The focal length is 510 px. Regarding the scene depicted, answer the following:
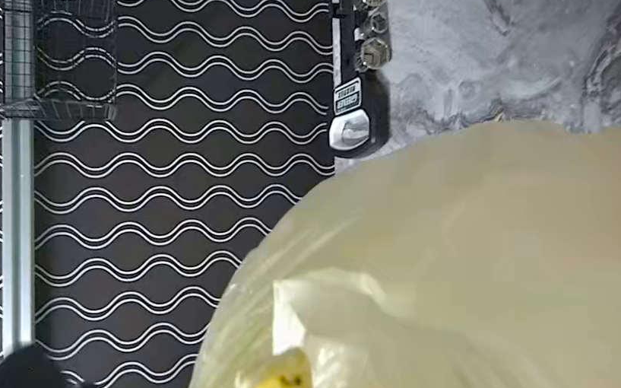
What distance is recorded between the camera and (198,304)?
0.675m

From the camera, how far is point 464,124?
1.461ft

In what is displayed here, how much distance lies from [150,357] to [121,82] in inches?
13.02

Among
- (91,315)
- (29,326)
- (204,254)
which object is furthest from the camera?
(204,254)

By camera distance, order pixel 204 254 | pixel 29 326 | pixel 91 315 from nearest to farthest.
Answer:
pixel 29 326 < pixel 91 315 < pixel 204 254

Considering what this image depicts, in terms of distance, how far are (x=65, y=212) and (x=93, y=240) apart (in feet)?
0.150

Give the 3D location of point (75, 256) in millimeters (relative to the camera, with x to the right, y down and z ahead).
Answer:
(-291, 70, 611)

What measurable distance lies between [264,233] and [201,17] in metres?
0.289

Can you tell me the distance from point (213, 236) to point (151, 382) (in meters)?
0.189

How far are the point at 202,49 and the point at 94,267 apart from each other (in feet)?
0.979

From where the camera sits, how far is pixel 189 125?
0.668 metres

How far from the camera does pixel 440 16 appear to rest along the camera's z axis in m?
0.469

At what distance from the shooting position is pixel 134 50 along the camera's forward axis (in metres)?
0.638

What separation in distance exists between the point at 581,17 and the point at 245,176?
0.457 meters

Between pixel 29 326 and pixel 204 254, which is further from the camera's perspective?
pixel 204 254

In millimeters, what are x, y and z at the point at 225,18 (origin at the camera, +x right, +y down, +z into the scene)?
(-120, -227, 687)

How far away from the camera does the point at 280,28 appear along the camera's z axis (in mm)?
720

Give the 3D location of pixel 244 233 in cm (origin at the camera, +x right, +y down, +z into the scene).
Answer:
(-9.4, 4.9, 70.0)

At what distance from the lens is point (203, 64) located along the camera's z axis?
675 millimetres

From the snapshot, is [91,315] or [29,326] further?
[91,315]

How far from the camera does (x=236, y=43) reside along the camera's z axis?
0.693 metres

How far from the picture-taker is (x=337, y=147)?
628mm
